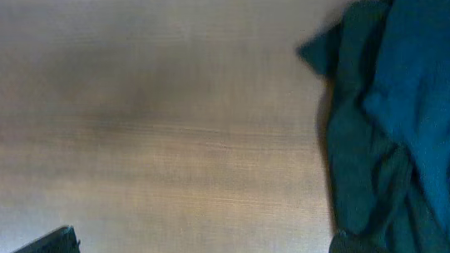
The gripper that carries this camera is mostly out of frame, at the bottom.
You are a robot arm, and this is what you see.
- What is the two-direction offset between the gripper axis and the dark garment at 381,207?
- Right by 19.9cm / down by 12.1cm
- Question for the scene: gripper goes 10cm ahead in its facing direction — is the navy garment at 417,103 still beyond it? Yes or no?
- Yes
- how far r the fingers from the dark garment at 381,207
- Approx. 29.1cm
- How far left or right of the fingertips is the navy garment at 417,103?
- Right by 24.4cm
